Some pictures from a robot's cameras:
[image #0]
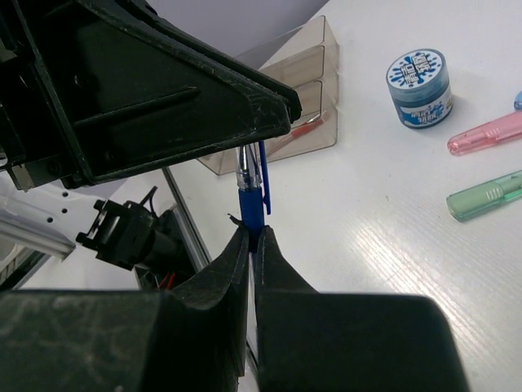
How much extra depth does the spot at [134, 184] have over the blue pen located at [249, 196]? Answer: The camera's distance to the spot at [134, 184] is greater than its distance to the blue pen located at [249, 196] by 0.577 metres.
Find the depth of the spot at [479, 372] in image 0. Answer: The spot at [479, 372] in image 0 has a depth from the camera of 0.261 metres.
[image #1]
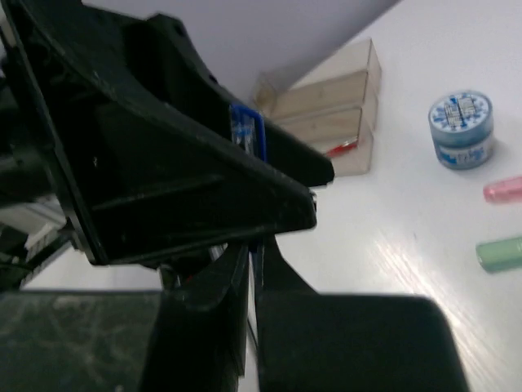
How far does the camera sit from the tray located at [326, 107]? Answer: Relative to the camera, the tray located at [326, 107] sits at a depth of 0.585 metres.
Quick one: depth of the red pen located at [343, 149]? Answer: The estimated depth of the red pen located at [343, 149] from the camera is 0.505 metres.
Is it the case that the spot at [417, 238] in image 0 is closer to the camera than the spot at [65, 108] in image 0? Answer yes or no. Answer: no
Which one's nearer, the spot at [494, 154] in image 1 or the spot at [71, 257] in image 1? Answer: Depth-wise, of the spot at [494, 154] in image 1 and the spot at [71, 257] in image 1, the nearer is the spot at [494, 154] in image 1.
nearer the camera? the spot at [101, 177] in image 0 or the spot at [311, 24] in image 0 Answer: Comparing how far the spot at [101, 177] in image 0 and the spot at [311, 24] in image 0 are from the camera, the nearer is the spot at [101, 177] in image 0.
